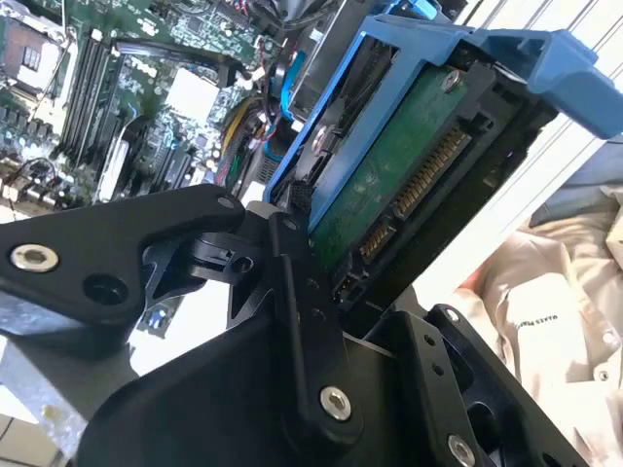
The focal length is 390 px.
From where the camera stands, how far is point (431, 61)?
0.100 meters

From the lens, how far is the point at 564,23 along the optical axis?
39.6 centimetres

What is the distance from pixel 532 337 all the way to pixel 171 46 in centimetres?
65.9

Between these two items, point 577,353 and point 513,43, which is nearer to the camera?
point 513,43

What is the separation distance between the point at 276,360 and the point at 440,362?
0.039 metres

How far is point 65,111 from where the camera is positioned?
0.414m

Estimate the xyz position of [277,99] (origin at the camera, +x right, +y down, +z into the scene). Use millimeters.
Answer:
(-29, -118, 342)

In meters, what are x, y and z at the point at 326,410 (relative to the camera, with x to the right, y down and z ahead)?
(0.003, 0.029, 0.062)

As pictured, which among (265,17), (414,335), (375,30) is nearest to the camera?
(414,335)

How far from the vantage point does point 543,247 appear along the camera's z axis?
0.704 m

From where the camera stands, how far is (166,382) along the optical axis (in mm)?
60

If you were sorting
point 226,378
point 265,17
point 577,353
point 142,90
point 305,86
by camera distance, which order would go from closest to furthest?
point 226,378
point 305,86
point 265,17
point 142,90
point 577,353

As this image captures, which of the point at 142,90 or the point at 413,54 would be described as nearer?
the point at 413,54

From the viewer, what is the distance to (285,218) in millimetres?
116

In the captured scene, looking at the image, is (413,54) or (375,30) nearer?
(413,54)

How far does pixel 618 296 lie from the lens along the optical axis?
620 mm

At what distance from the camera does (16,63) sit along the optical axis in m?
0.392

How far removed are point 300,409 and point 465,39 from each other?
0.295 feet

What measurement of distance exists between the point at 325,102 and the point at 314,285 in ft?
0.358

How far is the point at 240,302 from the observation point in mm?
110

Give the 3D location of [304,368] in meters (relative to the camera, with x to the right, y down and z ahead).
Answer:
(-0.001, 0.023, 0.067)

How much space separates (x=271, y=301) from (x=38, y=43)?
443 mm

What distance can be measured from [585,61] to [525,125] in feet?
0.050
